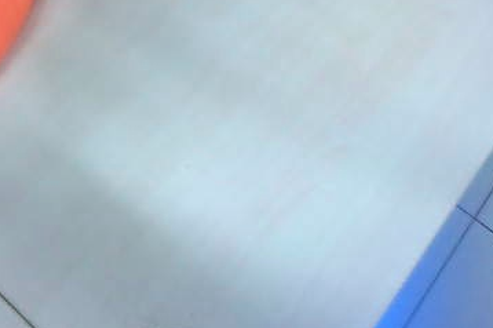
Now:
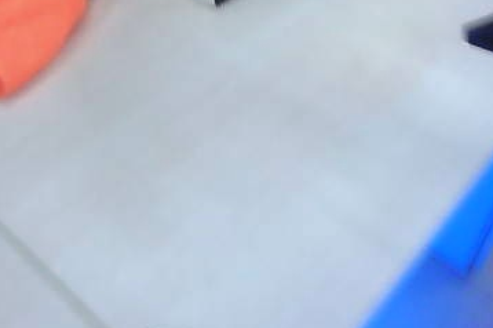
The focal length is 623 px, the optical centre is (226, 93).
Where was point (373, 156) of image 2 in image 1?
[363, 173]
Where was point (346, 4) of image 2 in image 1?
out of view
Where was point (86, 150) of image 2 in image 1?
[60, 170]
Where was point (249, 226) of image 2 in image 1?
[238, 264]
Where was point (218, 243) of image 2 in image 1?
[206, 285]
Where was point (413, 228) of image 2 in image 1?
[400, 262]
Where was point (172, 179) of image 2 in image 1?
[156, 206]
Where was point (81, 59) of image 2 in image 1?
[46, 42]
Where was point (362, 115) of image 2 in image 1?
[353, 120]
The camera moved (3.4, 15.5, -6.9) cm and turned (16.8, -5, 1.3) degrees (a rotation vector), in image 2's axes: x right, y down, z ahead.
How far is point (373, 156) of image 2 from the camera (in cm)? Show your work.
In image 1: (363, 173)
Lens distortion: small
Without the rotation = (363, 173) rotated by (-16.8, 5, -1.3) degrees = (441, 372)
Disparity in y = 372 - 156 = 216 px
Pixels from centre = 372 - 93 = 279 px
Depth = (focal length · move down - pixels from centre · move ahead) / disparity = (623 · 15.5 - 279 · (-6.9)) / 216 = (9656.5 - (-1925.1)) / 216 = 11581.6 / 216 = 53.6 cm
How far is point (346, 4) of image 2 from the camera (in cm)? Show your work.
In image 1: out of view, so can't triangulate
Depth by eye ≈ 70.3 cm
